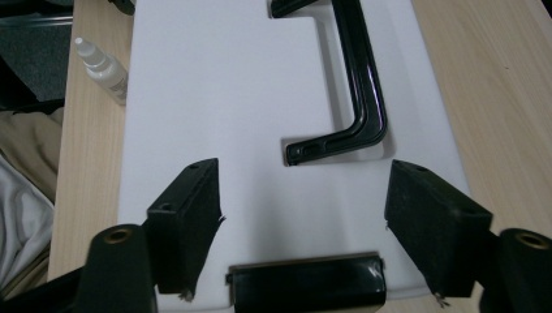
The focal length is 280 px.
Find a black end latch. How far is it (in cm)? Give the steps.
Pixel: (303, 284)
Edges: (231, 294), (384, 278)
Size in the image = sqrt((384 - 231)^2 + (294 - 278)^2) = 154 px
True size ≈ 6.7 cm
Distance = focal length * true size / size in the image = 280 * 6.7 / 154 = 12.2 cm
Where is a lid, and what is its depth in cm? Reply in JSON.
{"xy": [215, 98], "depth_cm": 15.4}
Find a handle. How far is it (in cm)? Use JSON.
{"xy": [354, 98], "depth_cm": 13.7}
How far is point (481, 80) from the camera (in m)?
0.334
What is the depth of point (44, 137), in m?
0.375
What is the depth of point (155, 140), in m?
0.146
